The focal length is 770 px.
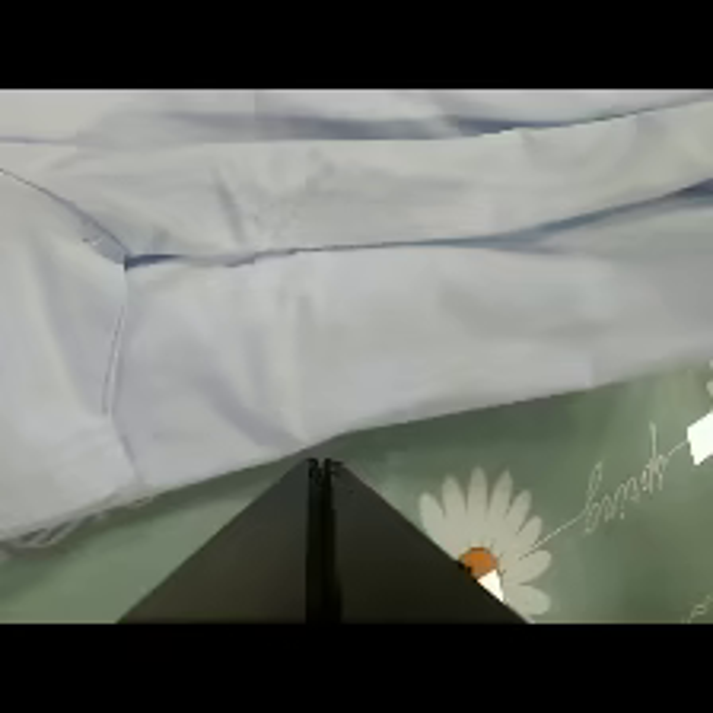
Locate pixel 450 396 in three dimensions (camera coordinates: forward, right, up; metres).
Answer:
(0.398, 0.061, -0.014)

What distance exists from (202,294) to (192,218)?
3.2 cm

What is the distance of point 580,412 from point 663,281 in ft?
0.414

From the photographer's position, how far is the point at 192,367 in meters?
0.311

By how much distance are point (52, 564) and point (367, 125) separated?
0.245m

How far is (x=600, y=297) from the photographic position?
48.0 cm

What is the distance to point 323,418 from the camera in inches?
13.72

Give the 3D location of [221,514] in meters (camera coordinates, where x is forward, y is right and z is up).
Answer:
(0.314, -0.046, -0.060)

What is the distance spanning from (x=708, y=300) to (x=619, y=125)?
0.144 metres

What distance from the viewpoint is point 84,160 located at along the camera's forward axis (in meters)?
0.289

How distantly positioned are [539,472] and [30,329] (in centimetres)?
28.8

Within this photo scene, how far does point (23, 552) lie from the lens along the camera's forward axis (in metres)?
0.267

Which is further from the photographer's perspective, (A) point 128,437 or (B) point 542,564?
(B) point 542,564

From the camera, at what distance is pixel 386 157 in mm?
381

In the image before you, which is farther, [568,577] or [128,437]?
[568,577]

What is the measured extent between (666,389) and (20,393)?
0.423 meters

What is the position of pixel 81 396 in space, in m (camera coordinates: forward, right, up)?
(0.283, -0.093, -0.010)

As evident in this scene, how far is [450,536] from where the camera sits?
391mm

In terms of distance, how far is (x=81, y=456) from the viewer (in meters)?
0.281

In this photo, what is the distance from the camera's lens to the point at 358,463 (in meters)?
0.359

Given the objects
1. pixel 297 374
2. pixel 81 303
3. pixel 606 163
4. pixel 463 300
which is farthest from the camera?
pixel 606 163

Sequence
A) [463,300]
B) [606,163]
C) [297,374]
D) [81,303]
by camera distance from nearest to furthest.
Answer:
1. [81,303]
2. [297,374]
3. [463,300]
4. [606,163]

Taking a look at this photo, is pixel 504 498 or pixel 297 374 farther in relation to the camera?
pixel 504 498
